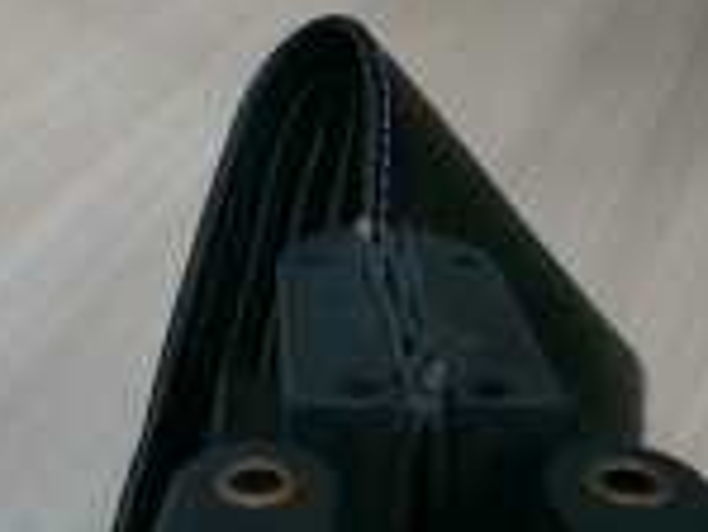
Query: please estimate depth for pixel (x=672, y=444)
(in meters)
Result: 0.205 m
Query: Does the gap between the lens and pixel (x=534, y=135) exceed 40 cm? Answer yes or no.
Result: no
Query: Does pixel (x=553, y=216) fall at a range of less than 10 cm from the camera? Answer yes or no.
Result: no
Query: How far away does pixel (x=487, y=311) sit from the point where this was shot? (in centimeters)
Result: 9.1 cm
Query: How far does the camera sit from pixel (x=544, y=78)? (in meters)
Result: 0.265 m
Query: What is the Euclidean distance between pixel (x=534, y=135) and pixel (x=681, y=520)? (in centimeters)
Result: 19.0 cm
